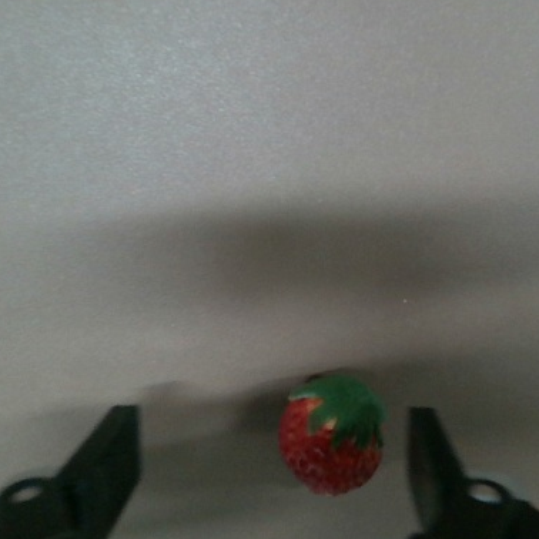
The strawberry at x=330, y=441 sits 14.9 centimeters from the camera.
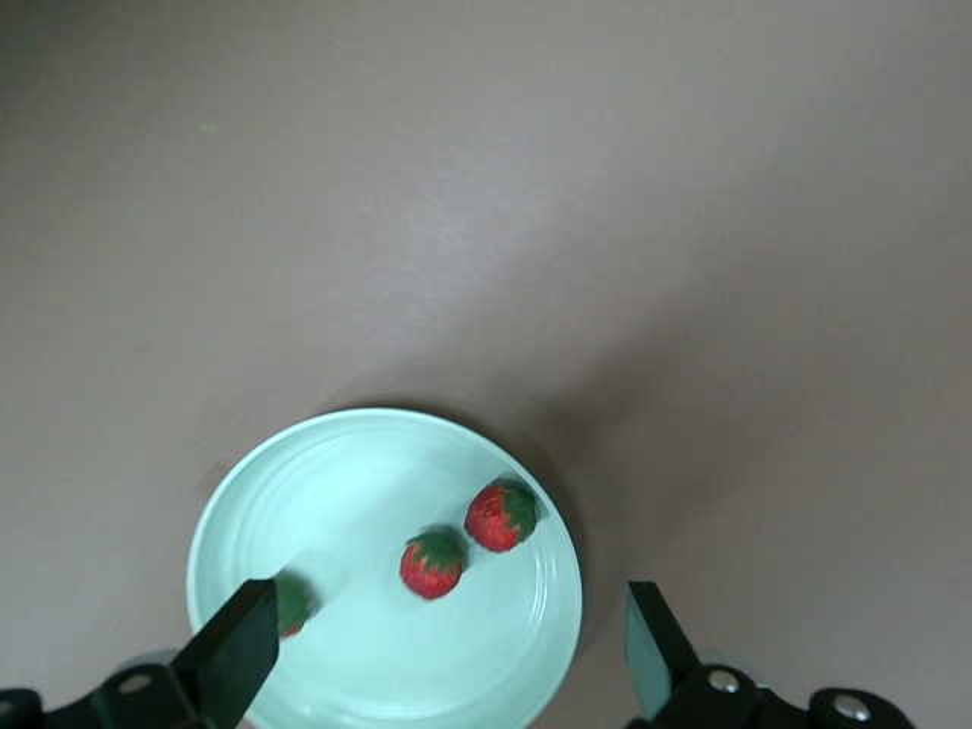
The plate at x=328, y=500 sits 30.3 centimeters from the camera.
